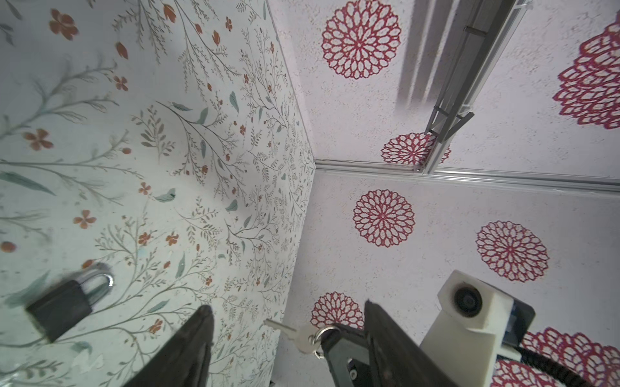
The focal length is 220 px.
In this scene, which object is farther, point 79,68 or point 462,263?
point 462,263

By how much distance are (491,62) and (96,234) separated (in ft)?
2.17

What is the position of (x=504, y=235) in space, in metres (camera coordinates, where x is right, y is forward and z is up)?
(0.661, 0.669, -0.126)

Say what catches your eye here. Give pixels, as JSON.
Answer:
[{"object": "key", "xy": [299, 337]}]

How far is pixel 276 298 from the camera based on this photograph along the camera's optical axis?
615 mm

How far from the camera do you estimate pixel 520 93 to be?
19.13 inches

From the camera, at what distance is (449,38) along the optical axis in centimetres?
43.6

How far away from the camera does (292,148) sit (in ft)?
2.01

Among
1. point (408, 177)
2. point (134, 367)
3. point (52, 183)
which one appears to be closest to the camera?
point (52, 183)

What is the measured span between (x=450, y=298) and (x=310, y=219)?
2.296ft

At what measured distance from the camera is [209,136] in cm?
30.4

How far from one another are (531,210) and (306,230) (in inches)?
28.37

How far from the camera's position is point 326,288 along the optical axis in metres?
0.75

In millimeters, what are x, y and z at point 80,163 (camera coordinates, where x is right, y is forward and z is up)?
(-169, 174, 21)

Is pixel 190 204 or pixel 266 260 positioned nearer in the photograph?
pixel 190 204

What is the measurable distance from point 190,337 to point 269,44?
490 mm

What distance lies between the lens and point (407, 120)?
2.091 ft

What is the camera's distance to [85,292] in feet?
0.58
